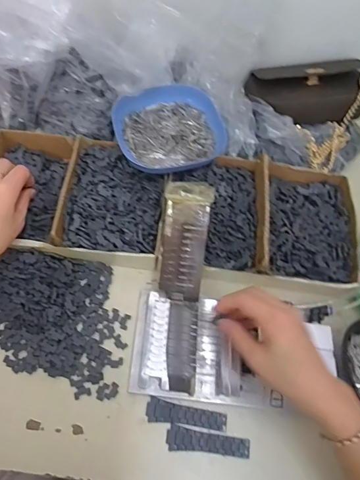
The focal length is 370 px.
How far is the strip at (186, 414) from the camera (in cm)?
39.5
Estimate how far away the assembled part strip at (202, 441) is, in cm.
37.9
